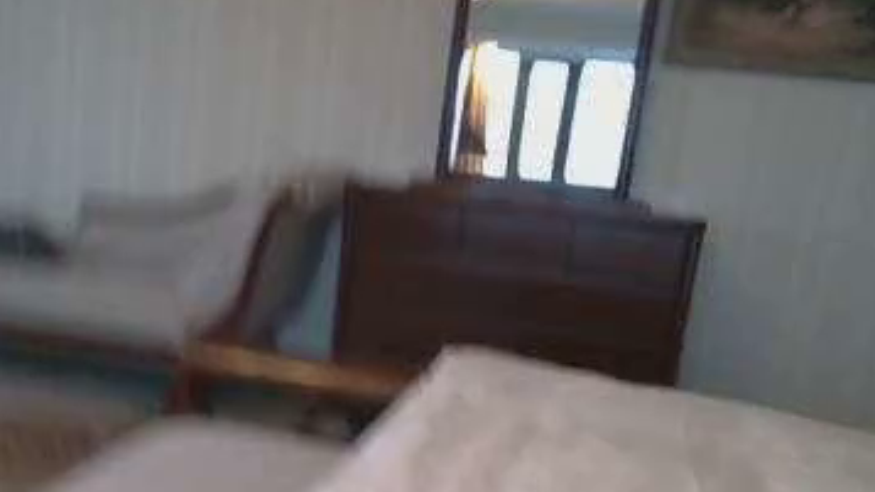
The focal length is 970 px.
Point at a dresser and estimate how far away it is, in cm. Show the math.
Position in the image: (567, 275)
Opposite edges: (341, 266), (691, 290)
Apparent span = √((691 - 341)² + (290 - 266)²) = 351 px
Physical span ≈ 113.2 cm
Distance from the camera = focal length · physical span / apparent span = 970 · 113.2 / 351 = 312.8 cm
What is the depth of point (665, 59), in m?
3.342
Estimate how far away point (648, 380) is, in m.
3.132
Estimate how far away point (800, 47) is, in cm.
324.2
